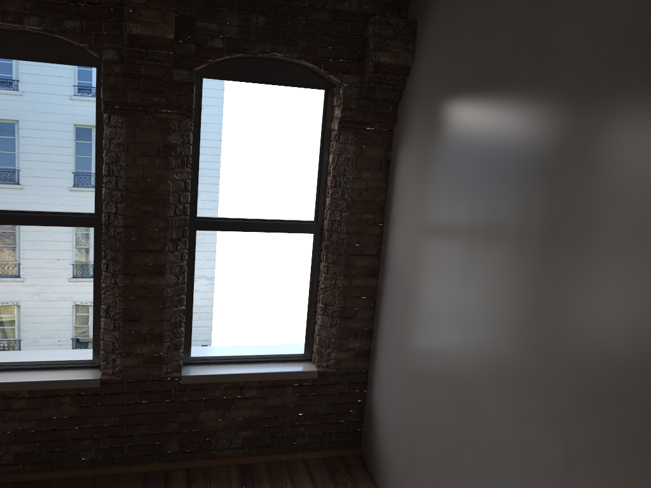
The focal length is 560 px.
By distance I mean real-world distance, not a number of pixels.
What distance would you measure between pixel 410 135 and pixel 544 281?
1580 millimetres

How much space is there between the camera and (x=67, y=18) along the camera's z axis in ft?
10.5

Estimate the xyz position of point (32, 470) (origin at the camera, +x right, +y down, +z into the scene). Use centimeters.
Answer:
(-192, 165, 368)

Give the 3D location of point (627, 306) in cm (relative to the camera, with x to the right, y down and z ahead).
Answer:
(98, 29, 183)

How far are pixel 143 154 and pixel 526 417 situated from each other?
2572mm

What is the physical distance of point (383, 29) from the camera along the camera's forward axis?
11.4 feet

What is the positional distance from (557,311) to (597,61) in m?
0.93

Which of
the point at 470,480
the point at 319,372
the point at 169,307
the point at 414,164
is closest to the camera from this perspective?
the point at 470,480

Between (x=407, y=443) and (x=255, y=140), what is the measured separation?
2.18m

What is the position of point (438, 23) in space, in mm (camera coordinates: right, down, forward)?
(652, -1120, 3236)

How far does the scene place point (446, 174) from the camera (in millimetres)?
3081

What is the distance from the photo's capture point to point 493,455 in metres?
2.55

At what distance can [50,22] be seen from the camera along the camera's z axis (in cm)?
317

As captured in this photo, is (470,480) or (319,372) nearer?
(470,480)

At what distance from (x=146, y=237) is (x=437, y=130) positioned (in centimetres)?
192

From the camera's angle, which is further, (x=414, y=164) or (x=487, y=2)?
(x=414, y=164)

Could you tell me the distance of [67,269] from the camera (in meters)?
3.65

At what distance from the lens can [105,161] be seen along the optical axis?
3.49 meters

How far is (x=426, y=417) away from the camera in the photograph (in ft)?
10.6

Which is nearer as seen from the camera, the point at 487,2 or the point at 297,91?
the point at 487,2

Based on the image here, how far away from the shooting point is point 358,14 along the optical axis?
3.60 m

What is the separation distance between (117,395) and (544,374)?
2.75m

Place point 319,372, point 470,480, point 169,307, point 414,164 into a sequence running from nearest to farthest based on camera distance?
point 470,480, point 414,164, point 169,307, point 319,372
